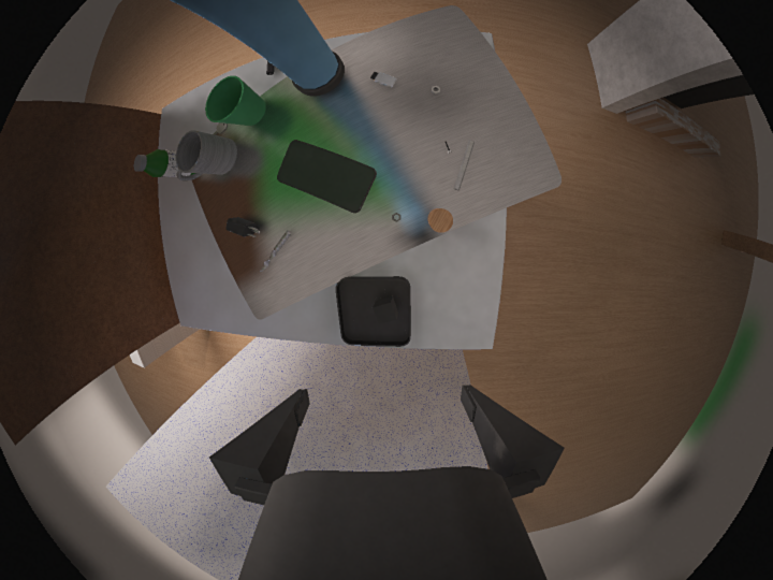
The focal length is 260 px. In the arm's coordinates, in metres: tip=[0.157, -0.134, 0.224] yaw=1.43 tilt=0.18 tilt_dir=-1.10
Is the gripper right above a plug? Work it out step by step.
Plug: pixel (242, 227)
Going straight down, the gripper lands at: (409, 270)
Offset right in the picture ~ -0.278 m
Offset up in the picture ~ 0.083 m
Picture right, in the arm's axes = (cos(yaw), sin(yaw)) = (cos(1.43), sin(1.43)) = (0.140, 0.990)
Picture up, in the arm's axes = (-sin(yaw), cos(yaw)) = (-0.990, 0.140)
Move = offset right * picture right + offset up * picture up = -0.278 * (0.140, 0.990) + 0.083 * (-0.990, 0.140) = (-0.121, -0.264) m
Target = tip + move = (0.157, -0.134) + (-0.121, -0.264) = (0.036, -0.398) m
Length of the move = sqrt((-0.121)**2 + (-0.264)**2) = 0.290 m
Lined up (within 0.02 m)? 0.290 >= 0.02, so no
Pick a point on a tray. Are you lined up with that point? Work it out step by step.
Tray: pixel (362, 315)
Going straight down, the gripper lands at: (409, 270)
Offset right in the picture ~ -0.079 m
Offset up in the picture ~ -0.081 m
Picture right, in the arm's axes = (cos(yaw), sin(yaw)) = (cos(1.43), sin(1.43)) = (0.140, 0.990)
Picture up, in the arm's axes = (-sin(yaw), cos(yaw)) = (-0.990, 0.140)
Move = offset right * picture right + offset up * picture up = -0.079 * (0.140, 0.990) + (-0.081) * (-0.990, 0.140) = (0.069, -0.090) m
Target = tip + move = (0.157, -0.134) + (0.069, -0.090) = (0.226, -0.224) m
Length of the move = sqrt(0.069**2 + (-0.090)**2) = 0.113 m
Lined up (within 0.02 m)? 0.113 >= 0.02, so no
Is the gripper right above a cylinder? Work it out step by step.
Cylinder: pixel (440, 220)
Going straight down, the gripper lands at: (409, 270)
Offset right in the picture ~ 0.044 m
Offset up in the picture ~ 0.082 m
Picture right, in the arm's axes = (cos(yaw), sin(yaw)) = (cos(1.43), sin(1.43)) = (0.140, 0.990)
Picture up, in the arm's axes = (-sin(yaw), cos(yaw)) = (-0.990, 0.140)
Move = offset right * picture right + offset up * picture up = 0.044 * (0.140, 0.990) + 0.082 * (-0.990, 0.140) = (-0.075, 0.055) m
Target = tip + move = (0.157, -0.134) + (-0.075, 0.055) = (0.082, -0.079) m
Length of the move = sqrt((-0.075)**2 + 0.055**2) = 0.093 m
Lined up (within 0.02 m)? 0.093 >= 0.02, so no
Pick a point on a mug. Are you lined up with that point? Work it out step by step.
Mug: pixel (210, 156)
Going straight down, the gripper lands at: (409, 270)
Offset right in the picture ~ -0.317 m
Offset up in the picture ~ 0.213 m
Picture right, in the arm's axes = (cos(yaw), sin(yaw)) = (cos(1.43), sin(1.43)) = (0.140, 0.990)
Picture up, in the arm's axes = (-sin(yaw), cos(yaw)) = (-0.990, 0.140)
Move = offset right * picture right + offset up * picture up = -0.317 * (0.140, 0.990) + 0.213 * (-0.990, 0.140) = (-0.255, -0.284) m
Target = tip + move = (0.157, -0.134) + (-0.255, -0.284) = (-0.098, -0.418) m
Length of the move = sqrt((-0.255)**2 + (-0.284)**2) = 0.382 m
Lined up (within 0.02 m)? 0.382 >= 0.02, so no
